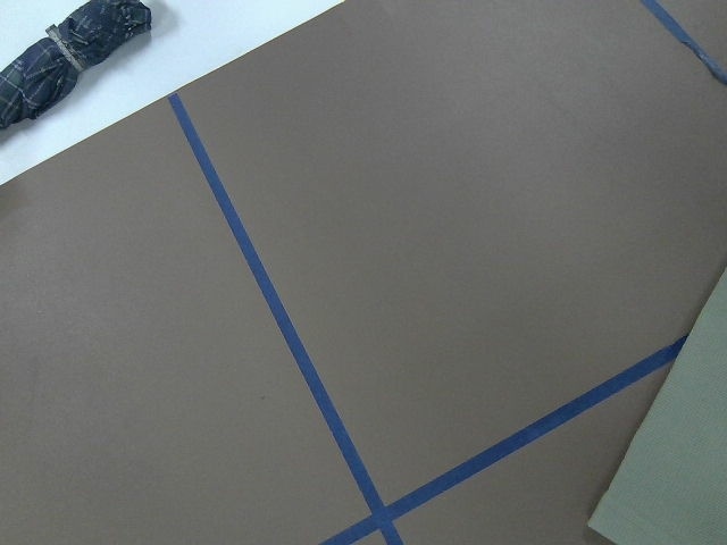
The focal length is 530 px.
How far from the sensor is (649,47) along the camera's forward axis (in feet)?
1.436

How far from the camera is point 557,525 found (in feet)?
1.144

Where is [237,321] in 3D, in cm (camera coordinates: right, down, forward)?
(-9.8, 3.6, 41.2)

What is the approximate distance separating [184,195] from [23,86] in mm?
283

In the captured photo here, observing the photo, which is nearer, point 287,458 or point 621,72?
point 287,458

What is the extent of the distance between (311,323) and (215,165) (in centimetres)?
16.5

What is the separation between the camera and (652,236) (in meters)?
0.394

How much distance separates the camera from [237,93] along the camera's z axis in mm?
471

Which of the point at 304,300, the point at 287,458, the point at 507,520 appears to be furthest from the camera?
the point at 304,300

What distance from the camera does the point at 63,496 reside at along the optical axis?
1.279 feet

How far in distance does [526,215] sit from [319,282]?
16.9 cm

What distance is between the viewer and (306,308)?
409 millimetres

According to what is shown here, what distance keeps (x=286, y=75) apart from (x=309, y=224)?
145mm

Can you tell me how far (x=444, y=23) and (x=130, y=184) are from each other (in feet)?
1.016

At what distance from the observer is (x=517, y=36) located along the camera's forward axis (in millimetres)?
455

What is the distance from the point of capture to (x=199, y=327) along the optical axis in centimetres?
41.5

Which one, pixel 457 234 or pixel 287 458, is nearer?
pixel 287 458

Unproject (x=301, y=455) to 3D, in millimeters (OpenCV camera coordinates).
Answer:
(-45, 129, 379)

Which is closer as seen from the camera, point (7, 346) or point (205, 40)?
point (7, 346)

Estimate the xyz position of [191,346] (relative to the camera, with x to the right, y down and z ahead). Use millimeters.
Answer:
(-134, 55, 411)

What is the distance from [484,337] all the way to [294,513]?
0.183 metres

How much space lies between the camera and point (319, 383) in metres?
0.392

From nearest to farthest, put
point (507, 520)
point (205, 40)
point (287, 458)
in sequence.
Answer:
point (507, 520) < point (287, 458) < point (205, 40)
